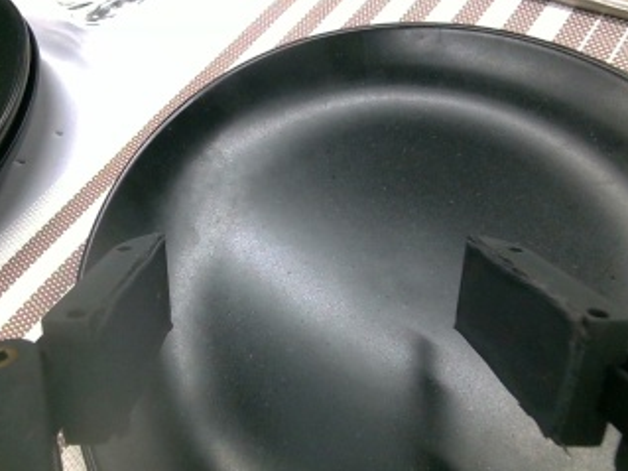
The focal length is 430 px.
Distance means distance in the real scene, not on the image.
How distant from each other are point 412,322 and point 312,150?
78mm

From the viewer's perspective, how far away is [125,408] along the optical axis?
72 mm

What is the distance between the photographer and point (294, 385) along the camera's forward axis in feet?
0.444

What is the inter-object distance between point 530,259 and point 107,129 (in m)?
0.192

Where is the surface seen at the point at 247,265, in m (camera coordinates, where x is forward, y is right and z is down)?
(0.155, -0.025, 0.011)

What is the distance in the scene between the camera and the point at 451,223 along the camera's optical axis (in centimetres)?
15.7

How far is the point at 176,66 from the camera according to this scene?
0.218m

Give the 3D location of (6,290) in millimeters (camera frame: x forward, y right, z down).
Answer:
(166, -127, 23)

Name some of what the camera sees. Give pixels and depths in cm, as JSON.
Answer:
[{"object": "plate", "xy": [412, 156], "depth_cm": 17.0}]

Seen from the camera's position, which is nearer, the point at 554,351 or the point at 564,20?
the point at 554,351

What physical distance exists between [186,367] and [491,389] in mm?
94

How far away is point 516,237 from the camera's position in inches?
5.98

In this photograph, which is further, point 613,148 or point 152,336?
point 613,148

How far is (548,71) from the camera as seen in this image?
166mm

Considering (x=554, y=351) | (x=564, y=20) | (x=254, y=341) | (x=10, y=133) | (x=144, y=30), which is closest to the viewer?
(x=554, y=351)

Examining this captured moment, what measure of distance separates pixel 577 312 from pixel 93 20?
0.278m

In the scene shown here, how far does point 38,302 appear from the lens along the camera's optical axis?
16.2 centimetres

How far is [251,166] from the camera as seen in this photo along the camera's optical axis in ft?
0.565
